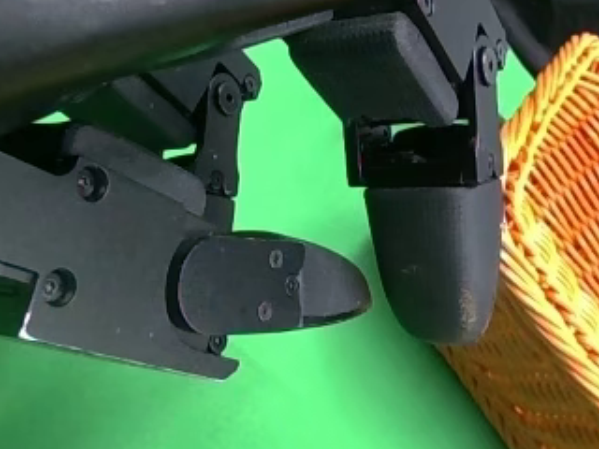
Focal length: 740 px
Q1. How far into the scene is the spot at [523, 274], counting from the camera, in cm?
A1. It's 24.4 centimetres away.

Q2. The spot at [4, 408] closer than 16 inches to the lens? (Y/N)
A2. Y

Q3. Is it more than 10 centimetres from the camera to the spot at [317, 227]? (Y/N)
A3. Y

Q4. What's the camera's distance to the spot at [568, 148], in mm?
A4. Maybe 395 millimetres.

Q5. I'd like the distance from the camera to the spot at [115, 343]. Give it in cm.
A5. Estimated at 9.6 centimetres.

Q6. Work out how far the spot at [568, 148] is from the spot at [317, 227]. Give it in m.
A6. Roughly 0.172 metres in a straight line.

